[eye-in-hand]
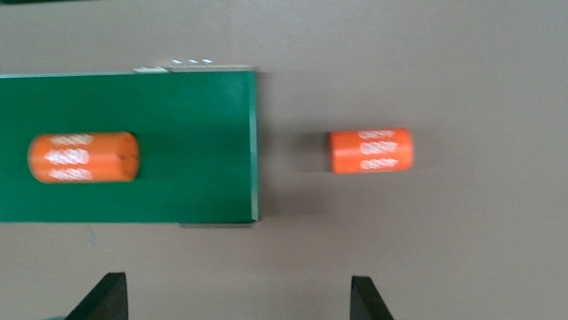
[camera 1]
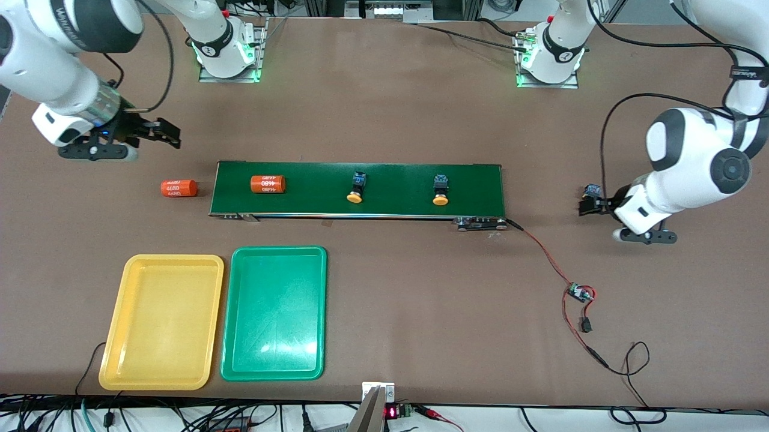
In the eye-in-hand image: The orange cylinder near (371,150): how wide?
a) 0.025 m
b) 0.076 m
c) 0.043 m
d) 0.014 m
c) 0.043 m
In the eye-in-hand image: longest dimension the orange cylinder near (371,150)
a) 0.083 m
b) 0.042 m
a) 0.083 m
